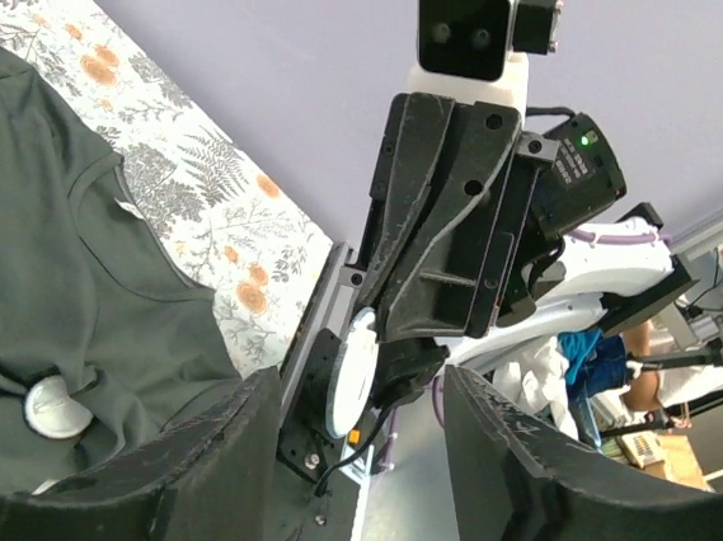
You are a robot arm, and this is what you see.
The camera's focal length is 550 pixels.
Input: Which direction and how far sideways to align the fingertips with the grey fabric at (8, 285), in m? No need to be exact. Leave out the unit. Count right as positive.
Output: -0.25
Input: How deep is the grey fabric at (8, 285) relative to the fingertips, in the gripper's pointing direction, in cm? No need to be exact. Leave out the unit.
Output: 18
